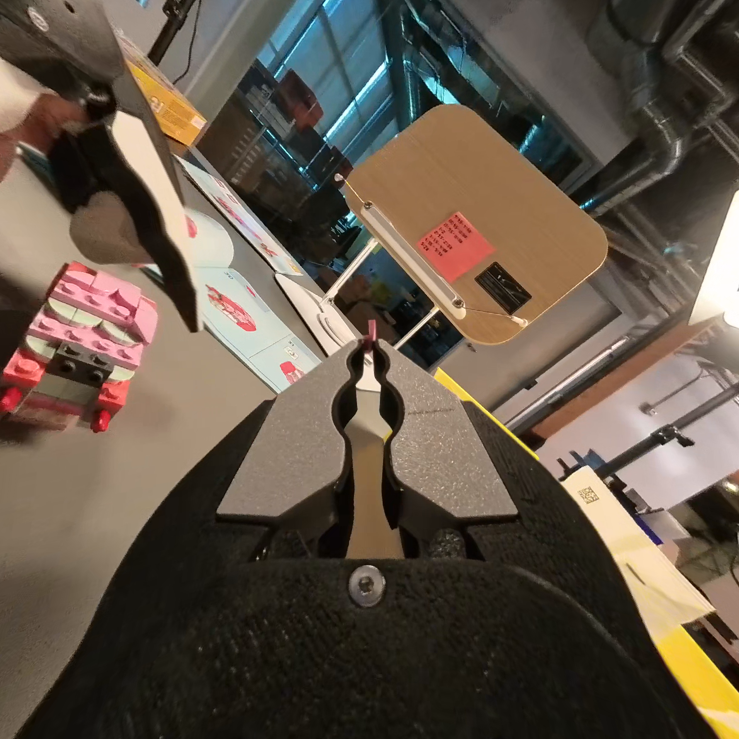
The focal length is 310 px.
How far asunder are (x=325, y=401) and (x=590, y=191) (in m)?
3.858

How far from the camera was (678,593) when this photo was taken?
0.217m

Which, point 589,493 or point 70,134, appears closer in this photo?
point 70,134

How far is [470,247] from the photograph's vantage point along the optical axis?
43.7 cm

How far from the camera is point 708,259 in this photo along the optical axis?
2527 mm

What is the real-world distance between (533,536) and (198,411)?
0.178m

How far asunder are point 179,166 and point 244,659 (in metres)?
0.621

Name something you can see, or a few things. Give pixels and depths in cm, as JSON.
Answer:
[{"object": "lego box", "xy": [171, 103], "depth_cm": 49.9}, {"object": "model", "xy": [75, 344], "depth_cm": 11.0}]

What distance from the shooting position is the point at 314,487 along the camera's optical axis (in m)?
0.070

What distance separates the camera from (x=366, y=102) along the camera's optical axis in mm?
4707

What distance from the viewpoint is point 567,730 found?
0.037 metres

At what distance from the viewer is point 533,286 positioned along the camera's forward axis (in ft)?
1.376

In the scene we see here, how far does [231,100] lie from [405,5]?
216.7 centimetres

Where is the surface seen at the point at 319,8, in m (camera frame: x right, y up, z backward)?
(-0.527, 3.790, -3.301)

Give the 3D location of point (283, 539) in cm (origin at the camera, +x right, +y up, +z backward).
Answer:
(-1.6, -3.3, -6.0)

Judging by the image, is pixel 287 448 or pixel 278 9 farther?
pixel 278 9

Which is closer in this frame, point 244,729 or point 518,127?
point 244,729

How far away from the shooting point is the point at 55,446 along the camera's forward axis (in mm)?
118
